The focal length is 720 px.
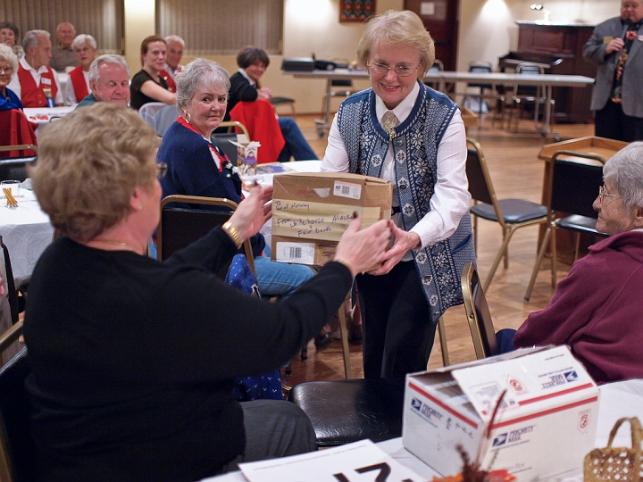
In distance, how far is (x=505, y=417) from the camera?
1.10m

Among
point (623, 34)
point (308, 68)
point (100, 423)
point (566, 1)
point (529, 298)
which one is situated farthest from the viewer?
point (566, 1)

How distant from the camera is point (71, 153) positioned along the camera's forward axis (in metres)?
1.14

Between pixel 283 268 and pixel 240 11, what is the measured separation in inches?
379

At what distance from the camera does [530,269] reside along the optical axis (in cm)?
471

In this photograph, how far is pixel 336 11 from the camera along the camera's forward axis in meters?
12.4

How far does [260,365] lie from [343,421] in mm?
736

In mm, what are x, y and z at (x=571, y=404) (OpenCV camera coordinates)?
(405, 266, 1166)

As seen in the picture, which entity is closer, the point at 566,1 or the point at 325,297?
the point at 325,297

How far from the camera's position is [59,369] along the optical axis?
1.18 meters

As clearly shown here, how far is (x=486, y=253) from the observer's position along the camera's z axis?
494cm

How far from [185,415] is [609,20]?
6022mm

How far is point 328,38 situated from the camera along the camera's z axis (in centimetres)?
1241

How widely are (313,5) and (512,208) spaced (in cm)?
877

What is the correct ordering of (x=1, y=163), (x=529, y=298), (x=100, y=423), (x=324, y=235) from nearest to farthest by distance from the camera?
(x=100, y=423)
(x=324, y=235)
(x=1, y=163)
(x=529, y=298)

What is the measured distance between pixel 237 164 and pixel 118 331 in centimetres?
305

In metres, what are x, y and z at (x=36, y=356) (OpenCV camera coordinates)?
(-0.48, 0.19, 1.20)

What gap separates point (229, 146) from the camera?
14.1 feet

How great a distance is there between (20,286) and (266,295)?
1.04 metres

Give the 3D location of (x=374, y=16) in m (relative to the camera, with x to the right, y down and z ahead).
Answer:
(0.15, -0.65, 2.07)

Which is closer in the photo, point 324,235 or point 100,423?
point 100,423

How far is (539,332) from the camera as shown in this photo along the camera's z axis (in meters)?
1.84

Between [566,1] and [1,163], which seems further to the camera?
[566,1]
